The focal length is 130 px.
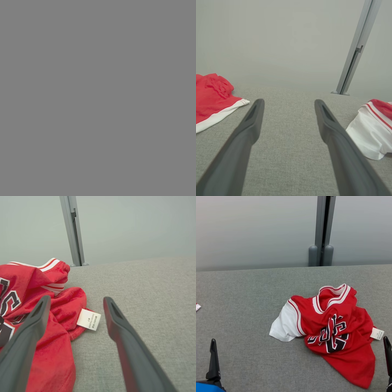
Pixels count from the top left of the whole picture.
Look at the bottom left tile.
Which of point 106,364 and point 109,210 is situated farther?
point 109,210

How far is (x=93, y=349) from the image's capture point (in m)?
0.183

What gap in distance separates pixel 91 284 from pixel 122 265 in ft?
0.458

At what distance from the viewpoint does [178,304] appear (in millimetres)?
245

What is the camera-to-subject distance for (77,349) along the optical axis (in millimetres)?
183

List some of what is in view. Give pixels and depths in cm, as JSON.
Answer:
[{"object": "garment", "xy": [13, 304], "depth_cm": 16.3}]

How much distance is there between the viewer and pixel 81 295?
0.731ft

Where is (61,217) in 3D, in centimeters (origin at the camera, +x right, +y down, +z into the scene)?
(-16.5, -34.9, 58.2)

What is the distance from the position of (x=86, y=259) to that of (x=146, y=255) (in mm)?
300

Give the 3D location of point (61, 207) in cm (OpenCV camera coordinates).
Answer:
(-15.9, -38.1, 55.9)

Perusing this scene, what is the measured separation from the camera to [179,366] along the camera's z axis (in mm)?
167

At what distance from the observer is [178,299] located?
0.256 metres

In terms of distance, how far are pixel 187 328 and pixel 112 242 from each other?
544 mm

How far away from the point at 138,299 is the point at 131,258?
0.494 metres

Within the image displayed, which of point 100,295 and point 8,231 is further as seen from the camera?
point 8,231

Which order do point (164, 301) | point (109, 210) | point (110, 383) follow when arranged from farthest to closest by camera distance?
point (109, 210)
point (164, 301)
point (110, 383)

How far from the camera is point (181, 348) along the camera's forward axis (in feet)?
0.603

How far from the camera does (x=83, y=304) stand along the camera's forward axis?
0.676ft
